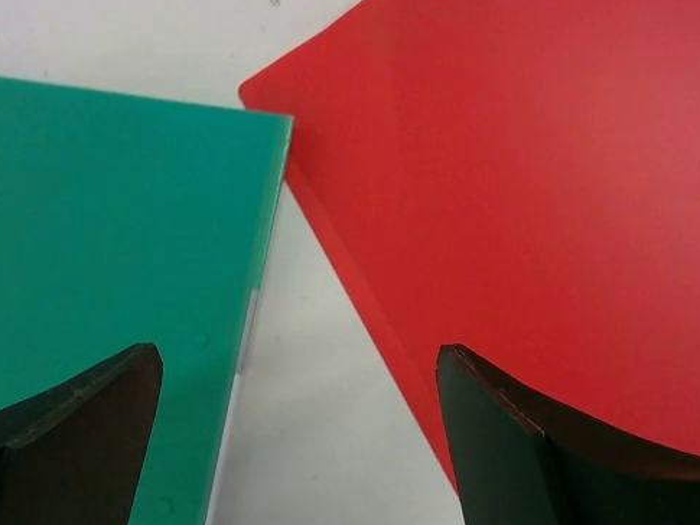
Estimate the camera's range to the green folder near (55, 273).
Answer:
28.7 cm.
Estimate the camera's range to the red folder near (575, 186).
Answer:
26.0 cm.
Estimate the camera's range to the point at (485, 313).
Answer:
26.5 cm.
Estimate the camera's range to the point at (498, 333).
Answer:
26.4 cm.
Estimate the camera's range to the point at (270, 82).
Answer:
29.1 cm.
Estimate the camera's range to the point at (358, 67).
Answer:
28.3 cm.
